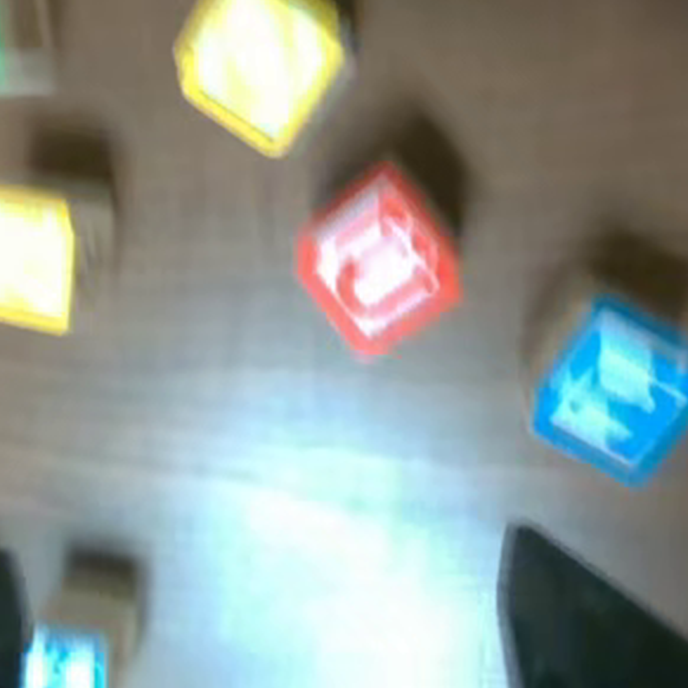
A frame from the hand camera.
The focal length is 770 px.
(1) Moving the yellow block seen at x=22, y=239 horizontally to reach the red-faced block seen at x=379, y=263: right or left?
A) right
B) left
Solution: A
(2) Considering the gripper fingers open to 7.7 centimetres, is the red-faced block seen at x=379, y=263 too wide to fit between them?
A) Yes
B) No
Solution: B
